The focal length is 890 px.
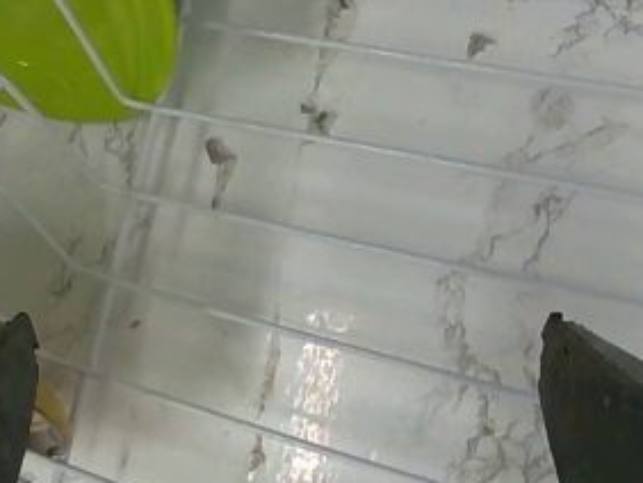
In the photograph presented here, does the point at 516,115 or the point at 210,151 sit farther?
the point at 210,151

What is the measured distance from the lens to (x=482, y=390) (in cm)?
27.2

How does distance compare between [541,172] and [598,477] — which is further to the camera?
[541,172]

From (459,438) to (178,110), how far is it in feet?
0.456

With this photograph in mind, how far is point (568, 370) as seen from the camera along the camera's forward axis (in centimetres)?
13.6

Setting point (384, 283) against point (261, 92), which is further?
point (261, 92)

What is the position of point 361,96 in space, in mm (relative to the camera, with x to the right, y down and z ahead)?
(13, -48, 296)

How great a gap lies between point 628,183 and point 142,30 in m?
0.151

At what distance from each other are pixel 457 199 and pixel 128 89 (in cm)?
11.2

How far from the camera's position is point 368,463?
0.275m

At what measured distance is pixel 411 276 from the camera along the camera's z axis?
28.3cm

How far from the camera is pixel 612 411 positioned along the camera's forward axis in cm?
11.8

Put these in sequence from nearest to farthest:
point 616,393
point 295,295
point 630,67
point 616,393 < point 630,67 < point 295,295

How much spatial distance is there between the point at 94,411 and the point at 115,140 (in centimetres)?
9.8

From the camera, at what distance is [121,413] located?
30.9 cm

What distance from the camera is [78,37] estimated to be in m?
0.266

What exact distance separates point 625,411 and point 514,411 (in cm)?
16.0

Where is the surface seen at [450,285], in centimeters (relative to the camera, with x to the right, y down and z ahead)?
(4.0, 1.4, 27.9)

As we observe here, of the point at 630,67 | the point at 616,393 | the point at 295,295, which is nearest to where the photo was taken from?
the point at 616,393

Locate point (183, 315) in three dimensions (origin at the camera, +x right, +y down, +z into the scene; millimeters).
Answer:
(-47, 25, 306)

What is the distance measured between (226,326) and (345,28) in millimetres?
109

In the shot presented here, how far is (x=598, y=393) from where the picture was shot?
0.123m

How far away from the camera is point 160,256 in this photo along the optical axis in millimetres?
312
